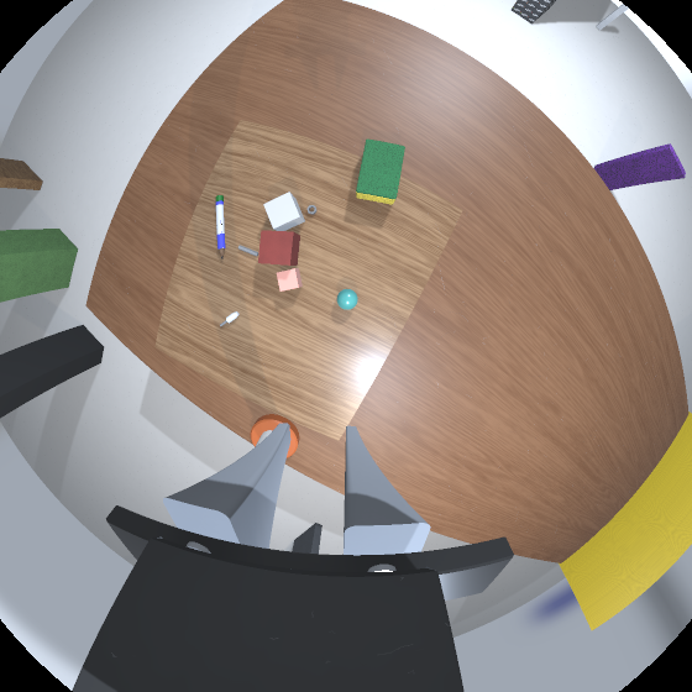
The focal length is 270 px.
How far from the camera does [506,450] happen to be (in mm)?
478

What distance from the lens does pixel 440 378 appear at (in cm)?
43.8

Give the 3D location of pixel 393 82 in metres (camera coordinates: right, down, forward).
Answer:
(0.079, -0.437, 0.300)

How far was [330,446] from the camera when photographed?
1.584ft

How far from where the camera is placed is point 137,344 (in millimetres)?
444

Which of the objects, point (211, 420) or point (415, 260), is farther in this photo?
point (211, 420)

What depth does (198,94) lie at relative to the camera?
30.4 cm

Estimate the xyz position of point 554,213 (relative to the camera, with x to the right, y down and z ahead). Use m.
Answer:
(0.368, -0.235, 0.346)

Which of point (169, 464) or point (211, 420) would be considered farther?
point (169, 464)

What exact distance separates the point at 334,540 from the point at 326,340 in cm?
159.8

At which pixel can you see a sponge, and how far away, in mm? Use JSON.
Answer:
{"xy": [379, 172], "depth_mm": 319}

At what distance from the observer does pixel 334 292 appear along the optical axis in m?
0.405

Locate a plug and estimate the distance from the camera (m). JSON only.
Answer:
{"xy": [230, 318], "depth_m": 0.411}

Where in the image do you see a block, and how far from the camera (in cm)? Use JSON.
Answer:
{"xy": [289, 279], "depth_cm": 37.4}

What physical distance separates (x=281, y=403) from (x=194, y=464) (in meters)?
1.271

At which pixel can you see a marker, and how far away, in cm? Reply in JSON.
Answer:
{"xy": [220, 225], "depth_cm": 36.9}

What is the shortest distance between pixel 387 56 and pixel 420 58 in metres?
0.060

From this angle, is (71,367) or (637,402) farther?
(71,367)

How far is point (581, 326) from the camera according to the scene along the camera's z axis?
1.310ft

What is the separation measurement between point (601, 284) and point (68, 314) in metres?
2.380

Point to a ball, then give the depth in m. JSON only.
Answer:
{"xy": [347, 299], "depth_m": 0.377}

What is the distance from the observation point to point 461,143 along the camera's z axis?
0.328 metres

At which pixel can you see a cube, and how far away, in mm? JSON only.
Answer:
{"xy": [284, 213], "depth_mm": 337}
